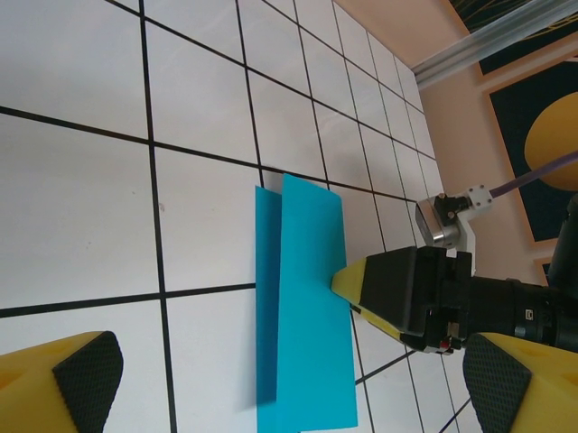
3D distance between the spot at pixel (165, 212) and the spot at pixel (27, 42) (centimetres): 11.8
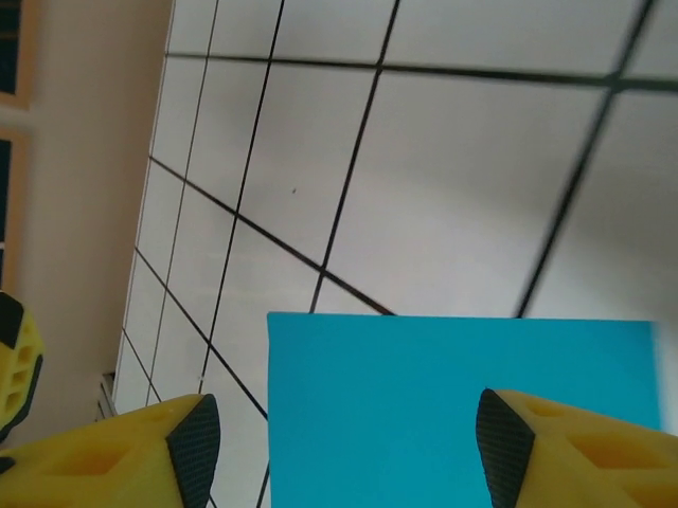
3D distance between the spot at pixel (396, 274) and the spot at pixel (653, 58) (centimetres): 10.8
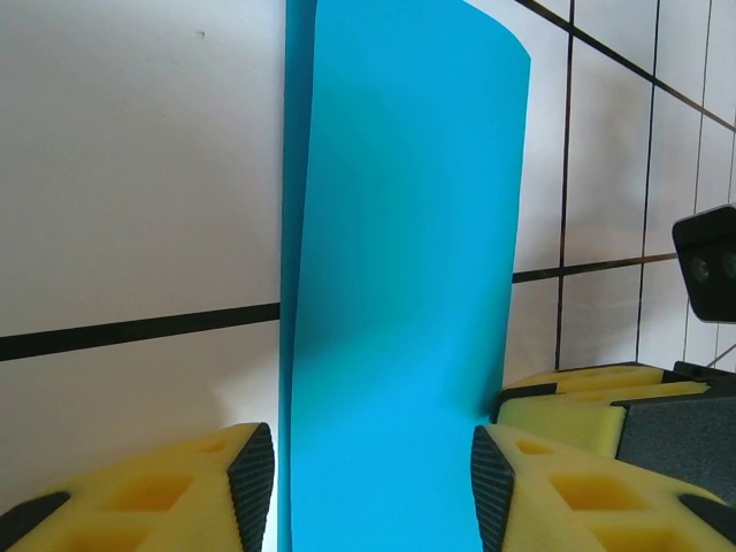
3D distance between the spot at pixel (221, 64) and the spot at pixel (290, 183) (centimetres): 2.8
